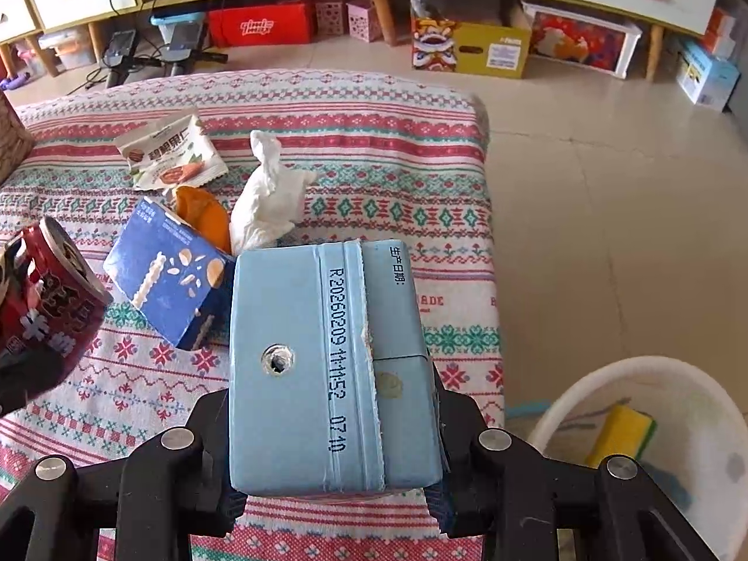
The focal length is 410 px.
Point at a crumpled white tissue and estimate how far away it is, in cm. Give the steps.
Pixel: (266, 193)
Edge pixels: (241, 191), (304, 206)
Size in pixels = √((304 − 241)² + (206 − 191)²) = 65 px
Actual size ≈ 4.5 cm
Depth = focal length × actual size / size in pixels = 410 × 4.5 / 65 = 28.4 cm
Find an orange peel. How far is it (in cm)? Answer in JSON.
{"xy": [202, 214], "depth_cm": 27.1}
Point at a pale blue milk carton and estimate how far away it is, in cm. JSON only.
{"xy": [324, 362], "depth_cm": 7.7}
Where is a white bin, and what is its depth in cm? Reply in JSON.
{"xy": [657, 441], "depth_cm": 23.0}
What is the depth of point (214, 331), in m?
0.25
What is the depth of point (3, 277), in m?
0.11
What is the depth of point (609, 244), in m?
0.67
